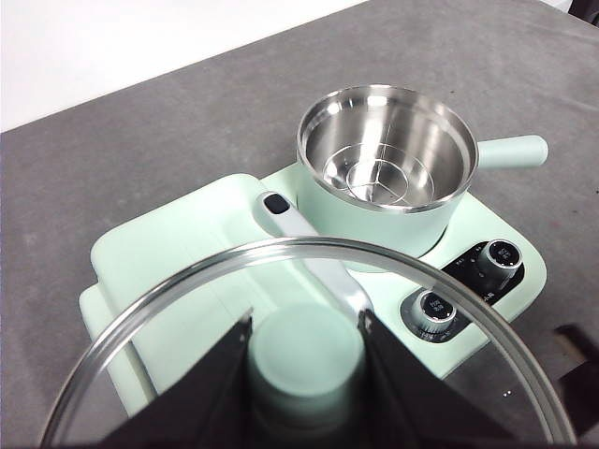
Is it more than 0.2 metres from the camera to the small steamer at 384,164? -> yep
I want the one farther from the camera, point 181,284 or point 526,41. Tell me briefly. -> Point 526,41, I'd say.
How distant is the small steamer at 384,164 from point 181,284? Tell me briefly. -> 0.317 metres or so.
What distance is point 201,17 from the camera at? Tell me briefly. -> I'd say 0.638 metres.
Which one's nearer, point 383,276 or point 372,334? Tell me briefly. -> I'd say point 372,334.
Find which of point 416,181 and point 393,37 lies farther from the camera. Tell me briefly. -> Probably point 393,37.
